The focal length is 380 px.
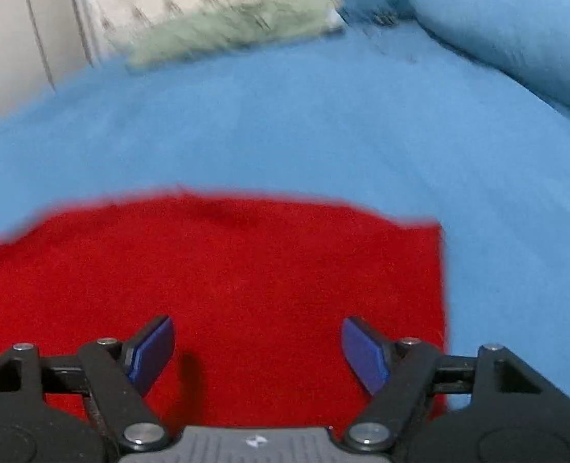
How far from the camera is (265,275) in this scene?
19.5 cm

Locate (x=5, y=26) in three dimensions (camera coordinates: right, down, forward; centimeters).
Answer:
(-106.1, -81.7, 102.8)

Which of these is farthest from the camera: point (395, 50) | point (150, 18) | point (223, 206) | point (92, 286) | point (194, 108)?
point (150, 18)

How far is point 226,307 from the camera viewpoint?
0.577 ft

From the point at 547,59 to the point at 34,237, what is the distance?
59.0 centimetres

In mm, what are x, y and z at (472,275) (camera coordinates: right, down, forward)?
(100, 23, 184)

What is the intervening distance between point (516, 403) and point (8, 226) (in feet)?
1.318

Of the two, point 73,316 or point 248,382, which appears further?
point 73,316

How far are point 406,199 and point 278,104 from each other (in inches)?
10.70

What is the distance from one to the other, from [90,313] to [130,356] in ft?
0.326

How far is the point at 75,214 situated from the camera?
0.276 m

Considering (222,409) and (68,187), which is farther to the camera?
(68,187)

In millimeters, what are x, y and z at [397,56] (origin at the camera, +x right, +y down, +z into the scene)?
(221, -338, 664)

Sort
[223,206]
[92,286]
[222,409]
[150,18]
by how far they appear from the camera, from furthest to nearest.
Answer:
[150,18] → [223,206] → [92,286] → [222,409]

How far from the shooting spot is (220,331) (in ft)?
0.537

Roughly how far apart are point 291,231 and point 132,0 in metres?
1.655

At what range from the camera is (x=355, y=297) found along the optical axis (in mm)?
173

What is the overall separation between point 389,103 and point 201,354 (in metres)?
0.371

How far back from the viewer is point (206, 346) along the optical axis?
155mm

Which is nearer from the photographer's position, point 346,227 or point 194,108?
point 346,227

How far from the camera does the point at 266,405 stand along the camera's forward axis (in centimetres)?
12.9

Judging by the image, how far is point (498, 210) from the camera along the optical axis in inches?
8.88

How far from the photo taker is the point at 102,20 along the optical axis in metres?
1.411
